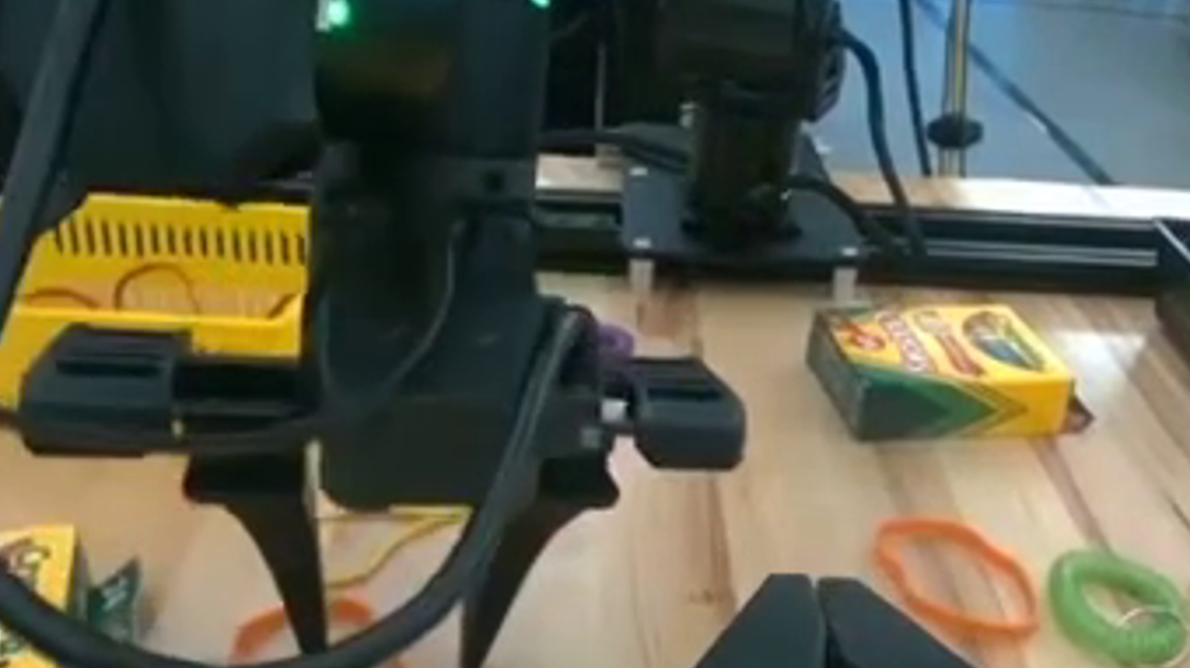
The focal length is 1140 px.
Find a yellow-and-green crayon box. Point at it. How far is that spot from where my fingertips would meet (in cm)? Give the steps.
Where the fingertips would meet: at (832, 619), depth ≈ 10.9 cm
Yellow-and-green crayon box: at (929, 368), depth ≈ 47.8 cm
Forward = object depth - fingertip depth = 47.8 - 10.9 = 36.9 cm
Right of the fingertips ≈ 7.6 cm
Down from the fingertips ≈ -4.2 cm
Straight-line distance = √(forward² + right² + down²) = √(36.9² + 7.6² + (-4.2)²) = 37.9 cm
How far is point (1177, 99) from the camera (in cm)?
393.0
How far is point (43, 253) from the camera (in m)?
0.500
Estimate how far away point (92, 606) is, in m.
0.351
